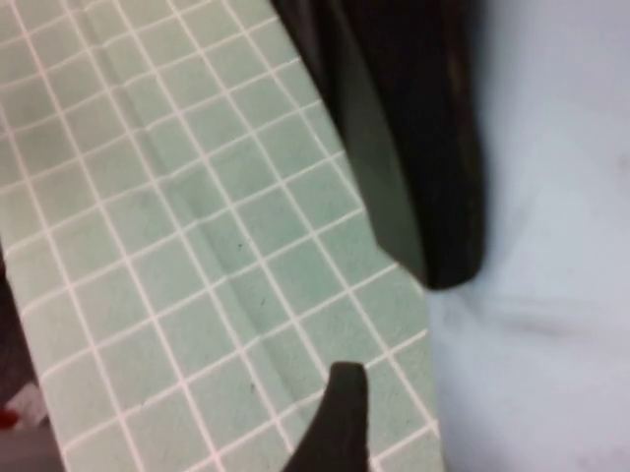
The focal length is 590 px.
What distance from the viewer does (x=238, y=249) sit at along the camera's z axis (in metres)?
0.376

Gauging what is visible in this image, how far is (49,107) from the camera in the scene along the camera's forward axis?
0.437m

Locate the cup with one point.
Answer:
(532, 256)

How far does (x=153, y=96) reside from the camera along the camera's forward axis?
43.3 centimetres

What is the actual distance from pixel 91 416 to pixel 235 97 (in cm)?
23.2

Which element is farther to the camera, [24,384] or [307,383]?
[24,384]

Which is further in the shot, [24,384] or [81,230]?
[24,384]

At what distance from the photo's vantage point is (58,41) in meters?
0.463

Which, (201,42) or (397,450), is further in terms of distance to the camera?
(201,42)

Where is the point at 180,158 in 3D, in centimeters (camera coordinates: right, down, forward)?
(-8.7, -5.9, 40.8)

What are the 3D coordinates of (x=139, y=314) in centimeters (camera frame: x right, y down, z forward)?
(-10.2, 4.3, 36.3)

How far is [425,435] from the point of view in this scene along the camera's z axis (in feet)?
1.047

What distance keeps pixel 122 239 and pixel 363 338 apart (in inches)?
6.63

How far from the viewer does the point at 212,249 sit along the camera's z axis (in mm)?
377

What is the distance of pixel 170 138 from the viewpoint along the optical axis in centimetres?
41.6

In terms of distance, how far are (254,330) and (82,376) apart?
0.340ft

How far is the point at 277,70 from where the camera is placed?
432 millimetres

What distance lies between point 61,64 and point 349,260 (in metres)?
0.272
